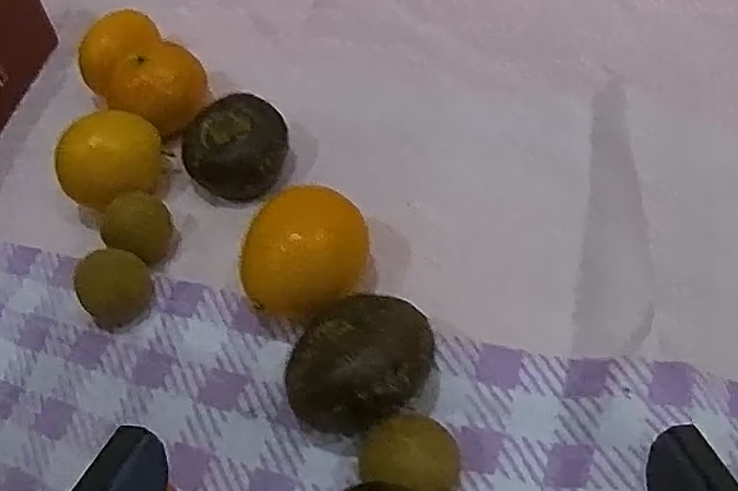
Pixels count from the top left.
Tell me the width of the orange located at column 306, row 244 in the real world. Approximately 3.5 cm
